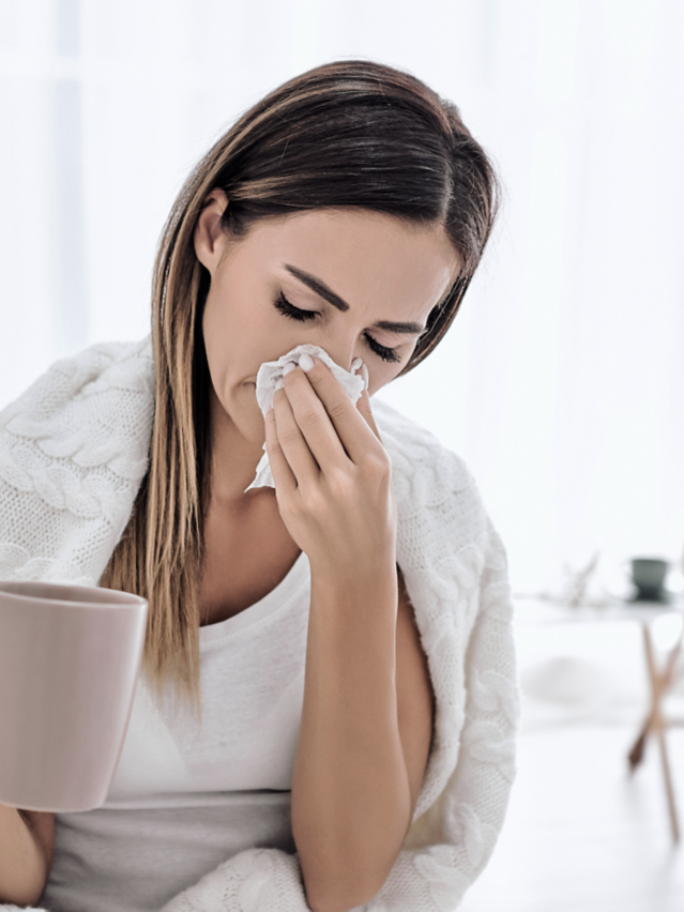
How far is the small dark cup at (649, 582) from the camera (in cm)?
282.6
